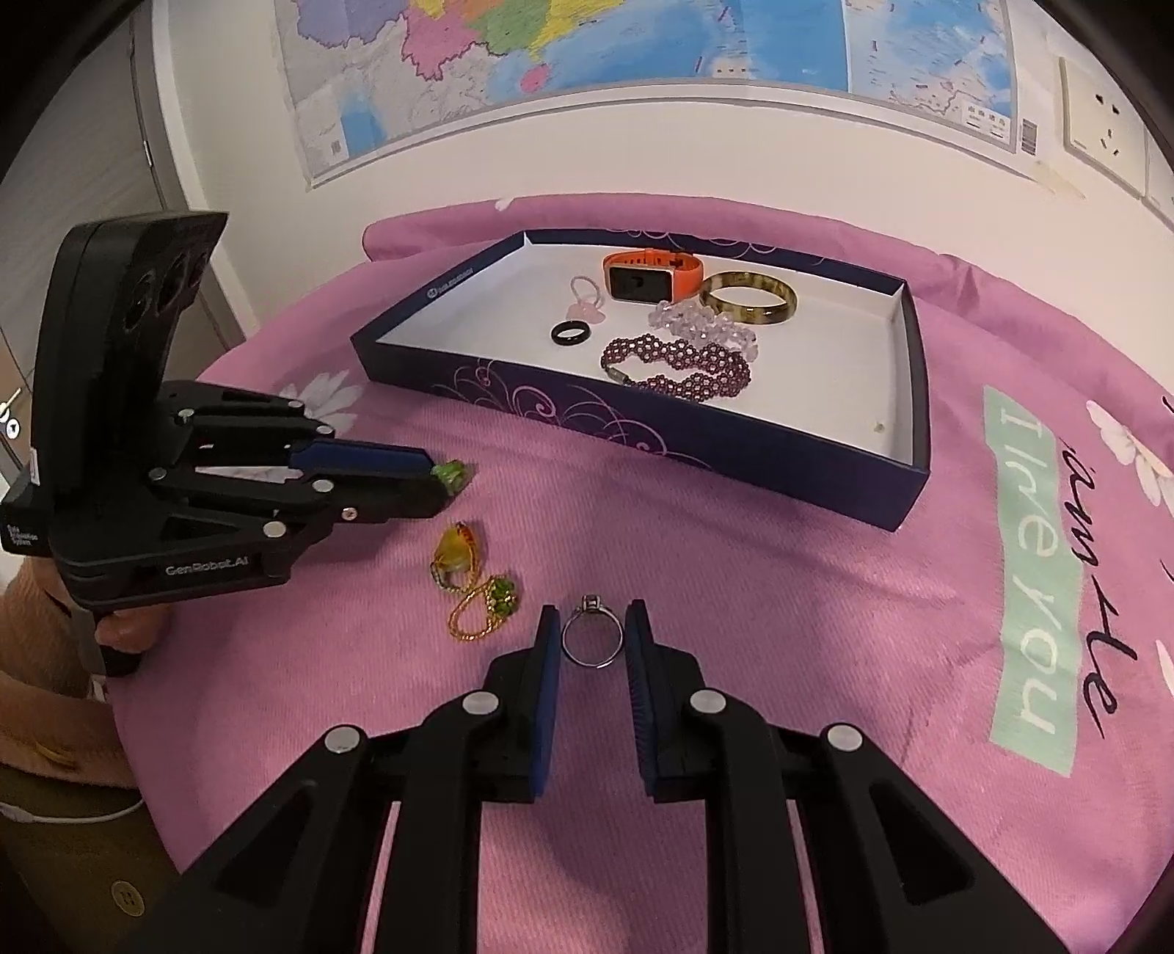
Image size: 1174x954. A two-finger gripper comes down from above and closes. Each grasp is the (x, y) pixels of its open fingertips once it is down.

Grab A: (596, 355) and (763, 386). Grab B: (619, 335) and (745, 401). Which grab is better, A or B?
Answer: A

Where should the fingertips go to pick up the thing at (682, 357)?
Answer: [[594, 356], [762, 375]]

